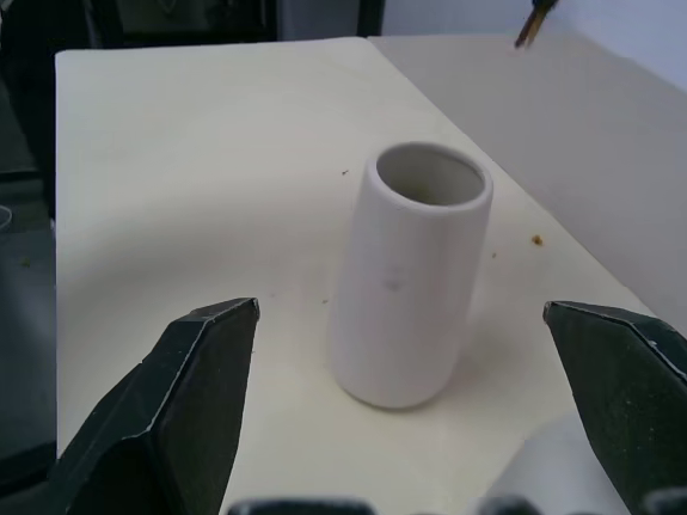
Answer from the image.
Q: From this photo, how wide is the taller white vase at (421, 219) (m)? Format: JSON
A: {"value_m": 0.069}
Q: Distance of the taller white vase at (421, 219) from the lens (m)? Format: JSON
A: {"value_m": 0.199}
